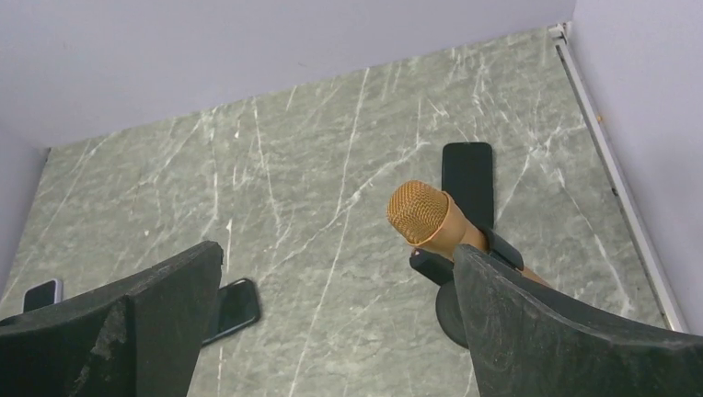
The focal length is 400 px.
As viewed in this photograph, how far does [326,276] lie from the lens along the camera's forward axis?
617mm

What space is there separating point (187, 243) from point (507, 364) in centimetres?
70.3

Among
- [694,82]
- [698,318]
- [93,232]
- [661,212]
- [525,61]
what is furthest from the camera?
[93,232]

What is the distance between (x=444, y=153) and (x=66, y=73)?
2.387ft

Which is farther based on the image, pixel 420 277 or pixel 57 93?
pixel 57 93

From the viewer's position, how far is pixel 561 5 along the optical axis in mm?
673

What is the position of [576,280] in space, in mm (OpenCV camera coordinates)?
(295, 108, 522)

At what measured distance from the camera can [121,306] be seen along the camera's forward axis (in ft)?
0.284

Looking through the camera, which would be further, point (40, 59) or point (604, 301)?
point (40, 59)

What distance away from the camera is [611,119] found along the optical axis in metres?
0.599

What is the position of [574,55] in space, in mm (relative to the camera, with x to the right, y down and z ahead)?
(378, -242, 673)

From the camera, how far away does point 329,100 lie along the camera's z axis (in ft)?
2.504

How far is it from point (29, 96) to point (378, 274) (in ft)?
2.624

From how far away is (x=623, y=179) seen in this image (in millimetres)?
560

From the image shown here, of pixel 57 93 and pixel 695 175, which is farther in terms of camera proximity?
pixel 57 93

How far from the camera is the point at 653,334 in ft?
0.220

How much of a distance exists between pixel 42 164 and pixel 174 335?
1.102 metres

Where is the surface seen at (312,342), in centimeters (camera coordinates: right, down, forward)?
(-5.7, 20.9, 57.9)

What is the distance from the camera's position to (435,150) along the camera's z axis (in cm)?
65.8

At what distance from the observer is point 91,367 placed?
0.250ft

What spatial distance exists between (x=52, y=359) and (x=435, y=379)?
521 millimetres

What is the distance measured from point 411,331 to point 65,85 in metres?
0.807

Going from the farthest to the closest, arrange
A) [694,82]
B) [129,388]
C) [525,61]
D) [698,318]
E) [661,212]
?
[525,61] > [661,212] > [698,318] > [694,82] > [129,388]
